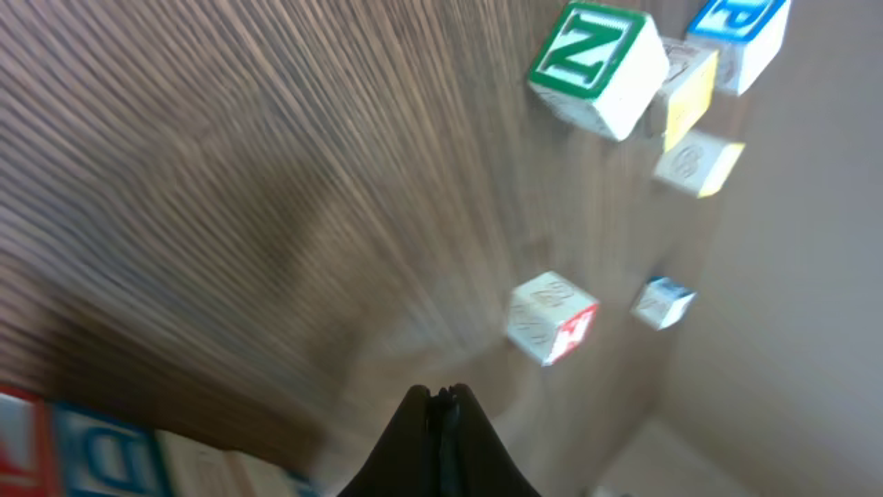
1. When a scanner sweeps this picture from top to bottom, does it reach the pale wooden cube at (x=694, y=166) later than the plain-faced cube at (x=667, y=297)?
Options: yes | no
no
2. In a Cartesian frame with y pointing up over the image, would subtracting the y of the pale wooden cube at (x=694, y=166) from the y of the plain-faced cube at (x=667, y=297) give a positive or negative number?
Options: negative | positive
negative
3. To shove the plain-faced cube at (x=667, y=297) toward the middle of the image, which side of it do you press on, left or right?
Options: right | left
right
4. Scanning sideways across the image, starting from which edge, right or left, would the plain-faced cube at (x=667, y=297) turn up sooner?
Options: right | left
right
